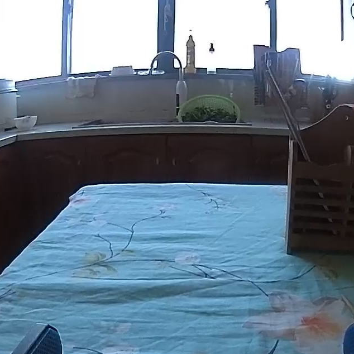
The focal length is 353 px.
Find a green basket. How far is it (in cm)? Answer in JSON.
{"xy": [209, 109], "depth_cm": 172.9}
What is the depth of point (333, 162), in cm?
42.5
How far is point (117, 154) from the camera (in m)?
1.429
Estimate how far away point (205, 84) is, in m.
1.885
